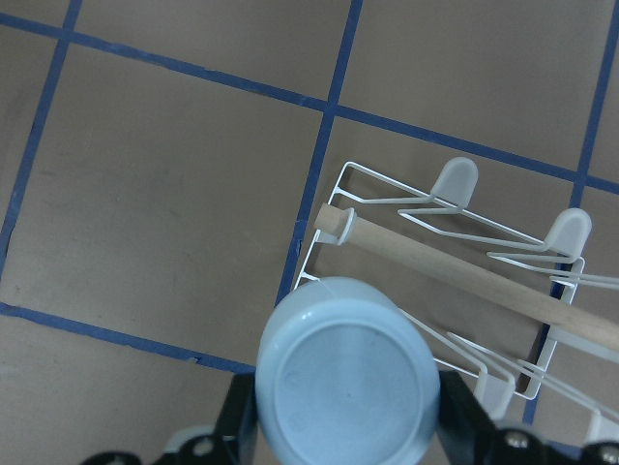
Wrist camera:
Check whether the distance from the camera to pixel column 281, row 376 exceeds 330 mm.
no
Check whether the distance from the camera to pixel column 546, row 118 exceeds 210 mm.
yes
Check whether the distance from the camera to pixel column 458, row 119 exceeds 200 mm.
yes
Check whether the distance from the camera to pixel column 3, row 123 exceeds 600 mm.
no
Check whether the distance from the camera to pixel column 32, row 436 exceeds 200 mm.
yes
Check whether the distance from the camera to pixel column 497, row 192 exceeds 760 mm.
no
